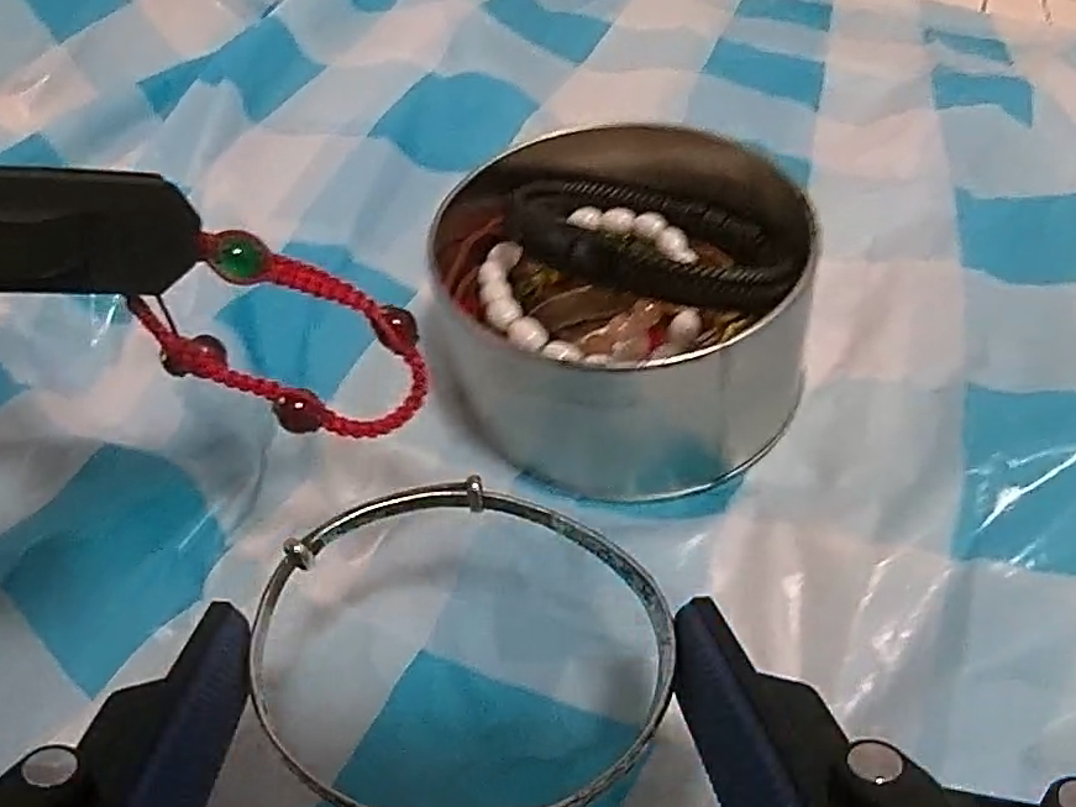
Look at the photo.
Operator: Looking at the round metal tin at <643, 419>, how wide is it?
Robot: My estimate is 8.8 centimeters.
Operator: What is the distance between the camera and the round metal tin at <643, 419>?
Robot: It's about 16.0 centimeters away.
